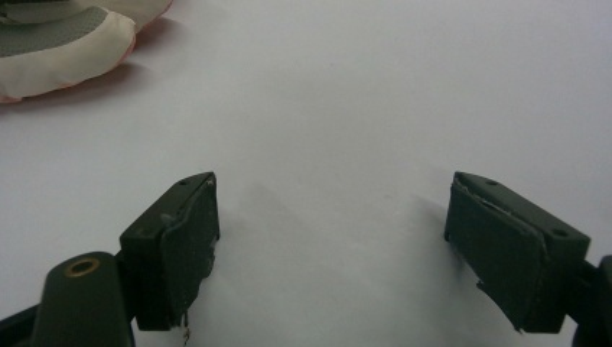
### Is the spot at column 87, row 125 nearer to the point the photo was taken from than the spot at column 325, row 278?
Nope.

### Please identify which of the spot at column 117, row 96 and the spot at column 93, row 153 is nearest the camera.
The spot at column 93, row 153.

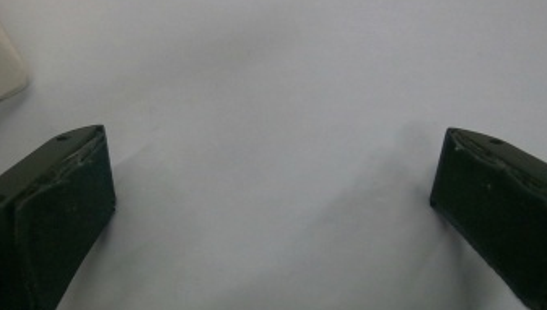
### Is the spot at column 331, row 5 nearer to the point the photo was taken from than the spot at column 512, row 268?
Nope.

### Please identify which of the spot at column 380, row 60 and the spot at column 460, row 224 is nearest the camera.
The spot at column 460, row 224.

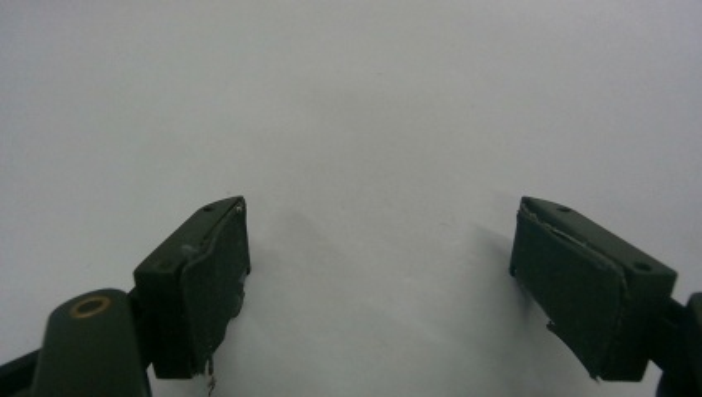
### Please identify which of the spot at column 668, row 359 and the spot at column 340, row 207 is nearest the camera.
The spot at column 668, row 359.

